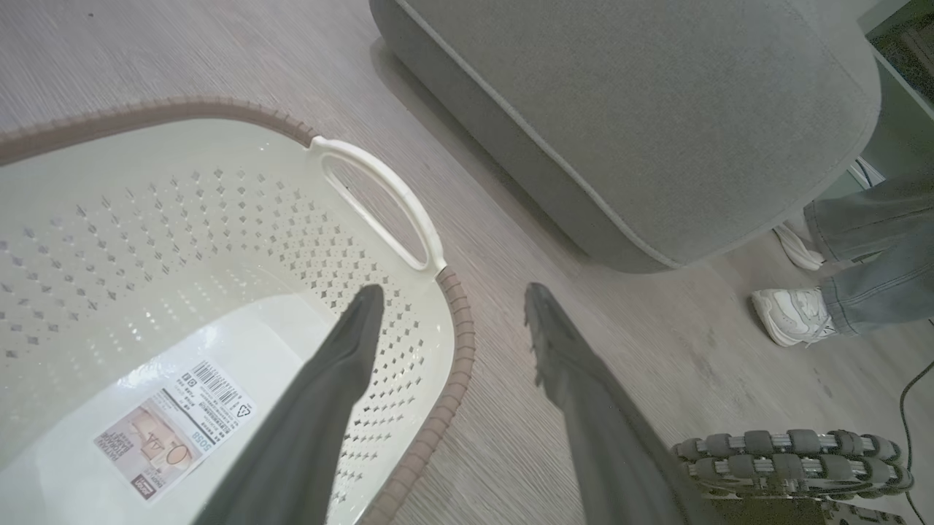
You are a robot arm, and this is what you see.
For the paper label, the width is 0.056 meters.
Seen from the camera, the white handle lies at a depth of 0.223 meters.
